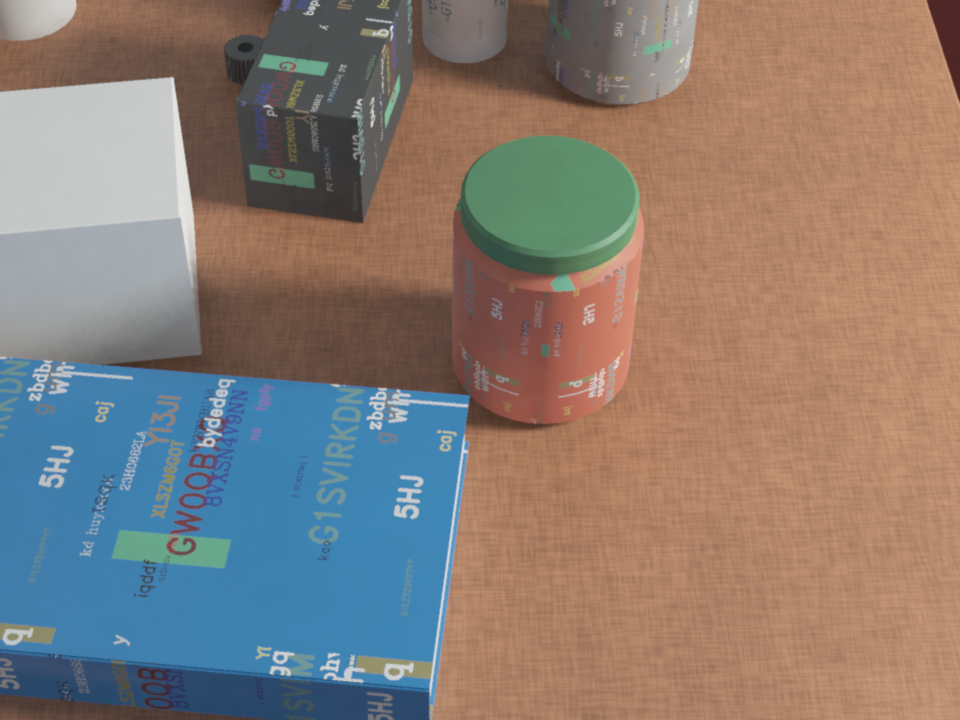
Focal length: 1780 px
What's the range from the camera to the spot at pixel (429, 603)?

Maybe 75.9 cm.

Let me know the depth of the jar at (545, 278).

That's 79.7 cm.

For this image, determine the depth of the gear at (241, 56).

103.3 cm or so.

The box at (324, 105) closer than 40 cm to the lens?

No.

